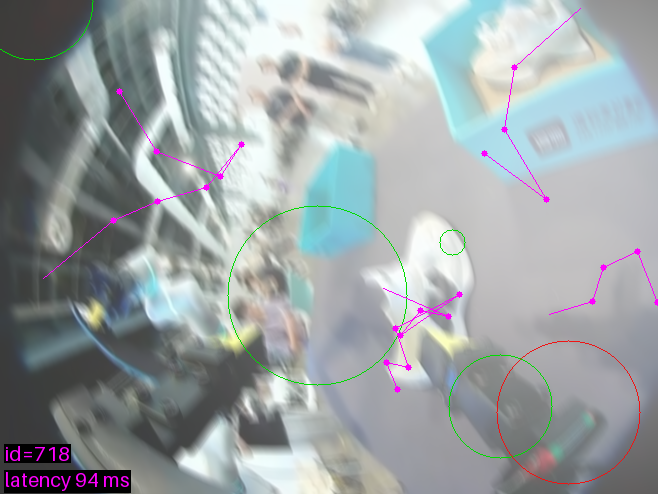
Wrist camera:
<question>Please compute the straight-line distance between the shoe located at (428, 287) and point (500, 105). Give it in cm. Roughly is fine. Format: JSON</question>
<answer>{"result_cm": 36}</answer>
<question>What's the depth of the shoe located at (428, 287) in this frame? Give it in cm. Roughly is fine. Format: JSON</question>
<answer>{"result_cm": 30}</answer>
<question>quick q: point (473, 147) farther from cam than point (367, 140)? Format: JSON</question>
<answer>{"result": false}</answer>
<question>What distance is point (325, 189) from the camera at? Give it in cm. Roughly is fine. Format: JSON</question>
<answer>{"result_cm": 95}</answer>
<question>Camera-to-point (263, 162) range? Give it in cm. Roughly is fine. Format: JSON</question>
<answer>{"result_cm": 631}</answer>
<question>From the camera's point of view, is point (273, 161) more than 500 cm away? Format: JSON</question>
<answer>{"result": true}</answer>
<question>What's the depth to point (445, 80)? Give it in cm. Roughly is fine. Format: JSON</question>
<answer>{"result_cm": 23}</answer>
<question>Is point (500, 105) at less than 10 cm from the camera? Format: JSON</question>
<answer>{"result": false}</answer>
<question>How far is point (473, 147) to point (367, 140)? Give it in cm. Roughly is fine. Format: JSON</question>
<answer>{"result_cm": 270}</answer>
